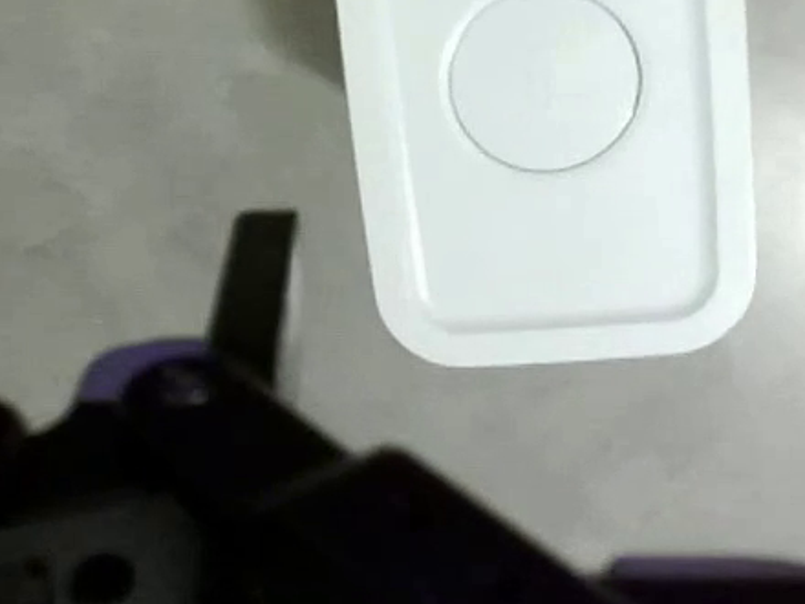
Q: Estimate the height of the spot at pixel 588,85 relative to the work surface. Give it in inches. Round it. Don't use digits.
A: seven inches
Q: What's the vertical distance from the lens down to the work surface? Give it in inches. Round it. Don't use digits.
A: twenty inches
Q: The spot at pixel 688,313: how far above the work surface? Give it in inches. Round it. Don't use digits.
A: seven inches
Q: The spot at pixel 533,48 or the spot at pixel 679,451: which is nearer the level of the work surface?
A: the spot at pixel 679,451
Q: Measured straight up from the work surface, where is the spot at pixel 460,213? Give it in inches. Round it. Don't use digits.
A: seven inches
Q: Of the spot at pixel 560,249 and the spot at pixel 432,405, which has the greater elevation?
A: the spot at pixel 560,249
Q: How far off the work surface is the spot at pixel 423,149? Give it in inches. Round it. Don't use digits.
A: seven inches
